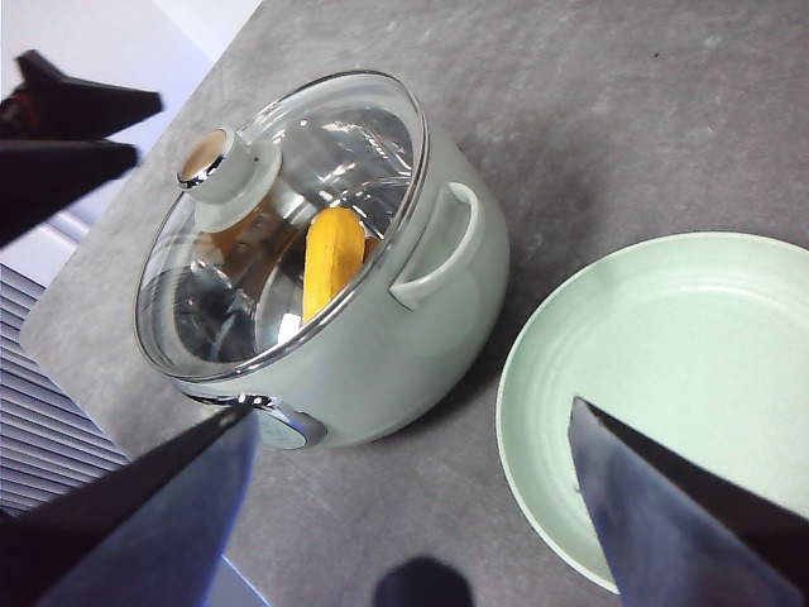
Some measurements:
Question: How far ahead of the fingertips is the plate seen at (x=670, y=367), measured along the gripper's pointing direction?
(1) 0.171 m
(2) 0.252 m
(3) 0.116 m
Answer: 1

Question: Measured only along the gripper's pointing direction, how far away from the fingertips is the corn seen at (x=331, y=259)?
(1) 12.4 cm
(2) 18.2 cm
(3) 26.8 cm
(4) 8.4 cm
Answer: 3

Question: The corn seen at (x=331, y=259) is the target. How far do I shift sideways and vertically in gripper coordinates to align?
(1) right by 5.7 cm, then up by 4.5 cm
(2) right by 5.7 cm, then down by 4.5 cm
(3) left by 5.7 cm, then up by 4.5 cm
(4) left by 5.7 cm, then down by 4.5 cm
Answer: 4

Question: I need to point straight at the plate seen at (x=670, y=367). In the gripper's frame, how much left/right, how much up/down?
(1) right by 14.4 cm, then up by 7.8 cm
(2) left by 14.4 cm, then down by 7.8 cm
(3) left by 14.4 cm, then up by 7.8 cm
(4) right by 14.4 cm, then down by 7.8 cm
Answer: 4

